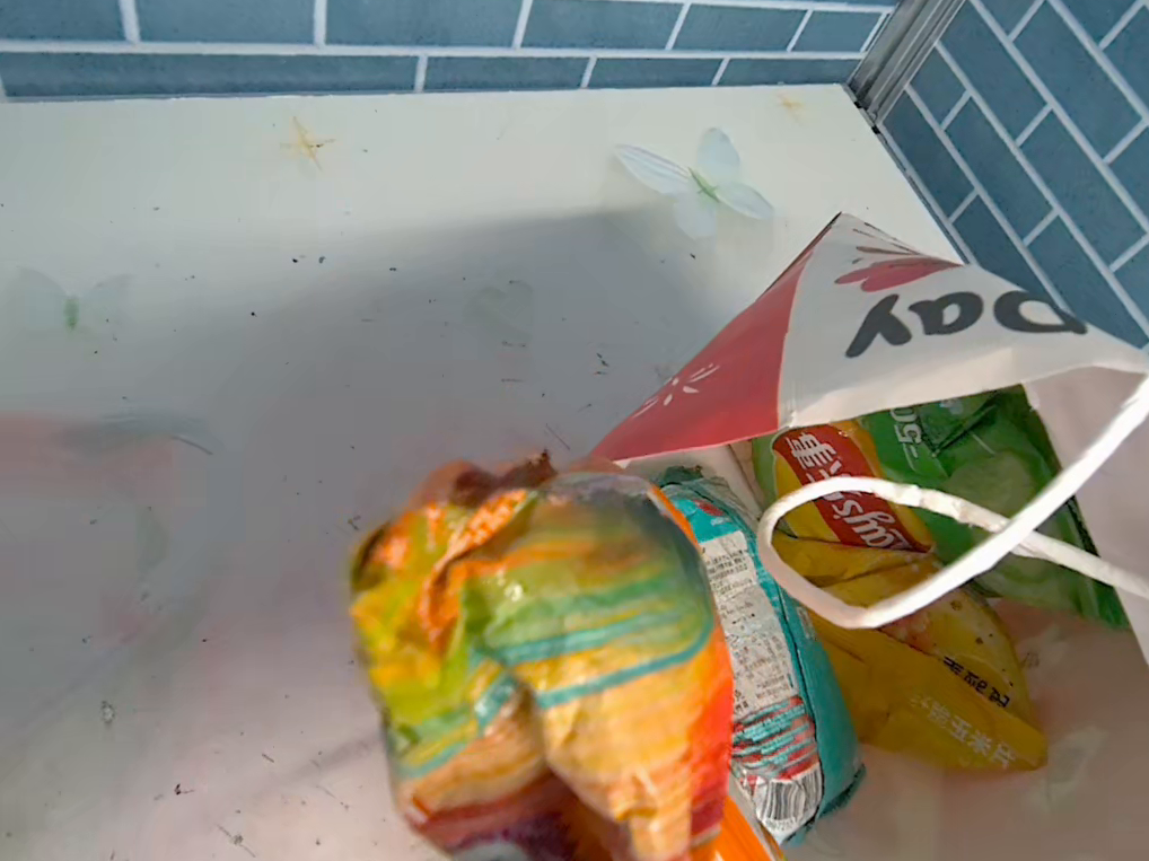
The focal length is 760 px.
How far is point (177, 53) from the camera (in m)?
0.405
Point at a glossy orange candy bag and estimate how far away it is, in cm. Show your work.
Location: (570, 687)
Endpoints: (400, 810), (732, 725)
Apparent size = sqrt((732 - 400)**2 + (810 - 725)**2) = 343 px
True size ~ 3.6 cm
Depth = focal length * true size / apparent size = 760 * 3.6 / 343 = 8.0 cm
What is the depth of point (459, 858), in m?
0.081
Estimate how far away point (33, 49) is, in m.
0.371
